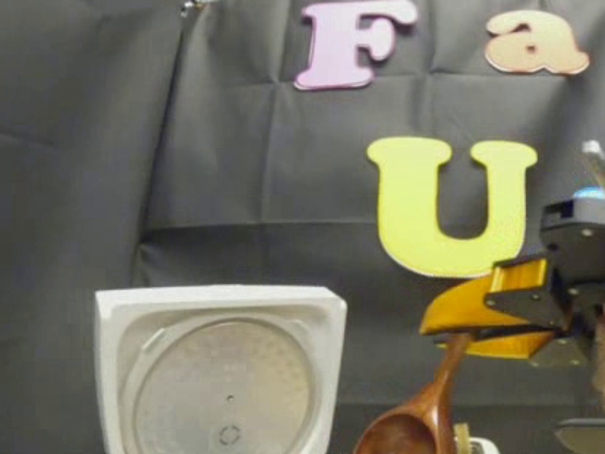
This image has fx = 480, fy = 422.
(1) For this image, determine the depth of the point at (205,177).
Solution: 42.7 inches
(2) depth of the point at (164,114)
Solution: 46.0 inches
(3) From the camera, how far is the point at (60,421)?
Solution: 29.3 inches
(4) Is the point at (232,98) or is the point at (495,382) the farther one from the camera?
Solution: the point at (232,98)
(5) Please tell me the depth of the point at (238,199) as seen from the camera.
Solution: 41.5 inches
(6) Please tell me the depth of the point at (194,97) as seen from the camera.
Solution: 45.9 inches
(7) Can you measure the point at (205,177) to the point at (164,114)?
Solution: 10.4 inches
